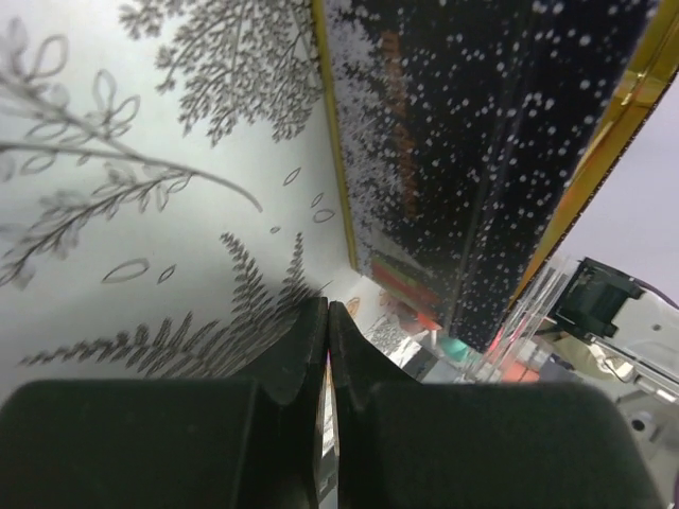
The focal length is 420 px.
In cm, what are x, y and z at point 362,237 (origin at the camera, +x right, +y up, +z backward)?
(1.0, 0.7, -12.8)

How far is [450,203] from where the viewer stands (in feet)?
0.28

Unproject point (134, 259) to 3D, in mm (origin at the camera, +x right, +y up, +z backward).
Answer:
(-37, 0, -78)

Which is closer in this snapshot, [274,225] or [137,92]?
[137,92]

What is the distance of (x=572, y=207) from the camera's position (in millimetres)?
167

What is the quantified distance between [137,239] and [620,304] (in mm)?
503

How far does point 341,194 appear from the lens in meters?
0.12

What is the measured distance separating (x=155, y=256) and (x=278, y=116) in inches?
1.50

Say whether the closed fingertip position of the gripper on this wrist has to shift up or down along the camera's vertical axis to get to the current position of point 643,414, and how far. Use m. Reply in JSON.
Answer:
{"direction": "down", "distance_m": 0.313}

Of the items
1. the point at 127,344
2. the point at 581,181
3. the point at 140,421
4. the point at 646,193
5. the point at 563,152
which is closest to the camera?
the point at 140,421

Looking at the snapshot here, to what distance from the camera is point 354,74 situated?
0.08 meters

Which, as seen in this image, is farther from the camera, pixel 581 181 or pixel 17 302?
pixel 581 181

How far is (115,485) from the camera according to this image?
0.03 metres

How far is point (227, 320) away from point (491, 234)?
2.76 inches

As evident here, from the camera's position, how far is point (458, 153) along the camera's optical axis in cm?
7.5

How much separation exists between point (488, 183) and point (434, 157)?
0.038ft

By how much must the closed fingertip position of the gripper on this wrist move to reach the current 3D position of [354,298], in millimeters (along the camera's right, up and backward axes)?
(11, 1, -27)

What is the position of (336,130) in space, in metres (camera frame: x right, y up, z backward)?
(0.001, 0.030, -0.100)

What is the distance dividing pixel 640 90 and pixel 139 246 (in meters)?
0.24

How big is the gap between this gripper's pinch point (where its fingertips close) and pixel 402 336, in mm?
146

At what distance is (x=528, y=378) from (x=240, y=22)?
951mm

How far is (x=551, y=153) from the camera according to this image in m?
0.06

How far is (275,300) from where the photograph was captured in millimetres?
126

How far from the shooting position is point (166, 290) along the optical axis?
0.291 feet

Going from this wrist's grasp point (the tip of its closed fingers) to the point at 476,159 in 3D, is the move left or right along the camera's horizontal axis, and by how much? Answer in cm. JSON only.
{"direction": "right", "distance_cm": 2.7}

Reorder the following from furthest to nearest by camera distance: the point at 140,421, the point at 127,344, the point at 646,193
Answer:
the point at 646,193, the point at 127,344, the point at 140,421

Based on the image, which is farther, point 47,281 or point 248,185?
point 248,185
